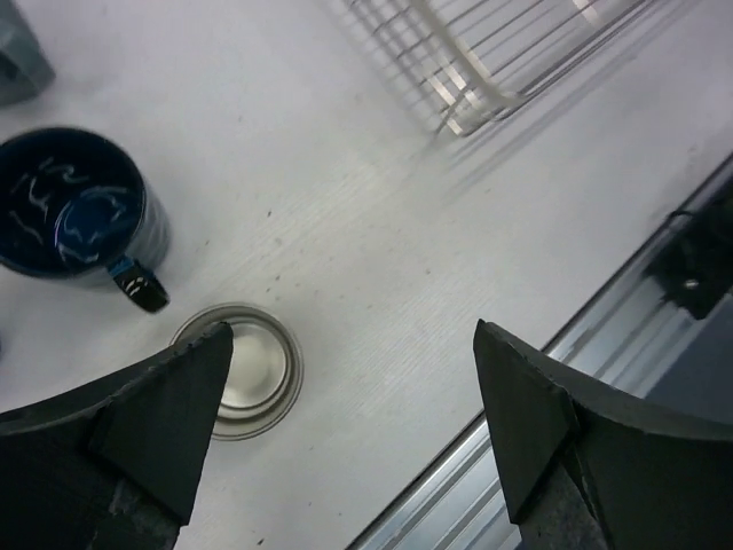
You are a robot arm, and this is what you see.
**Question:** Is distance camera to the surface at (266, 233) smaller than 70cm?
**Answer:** yes

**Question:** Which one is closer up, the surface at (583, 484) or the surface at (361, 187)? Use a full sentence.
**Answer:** Between the surface at (583, 484) and the surface at (361, 187), the one that comes first in depth is the surface at (583, 484).

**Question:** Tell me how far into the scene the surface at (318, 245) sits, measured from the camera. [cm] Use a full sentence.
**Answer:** In this image, the depth of the surface at (318, 245) is roughly 36cm.

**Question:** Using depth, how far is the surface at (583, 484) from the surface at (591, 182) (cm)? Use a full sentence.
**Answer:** The distance from the surface at (583, 484) to the surface at (591, 182) is 40cm.

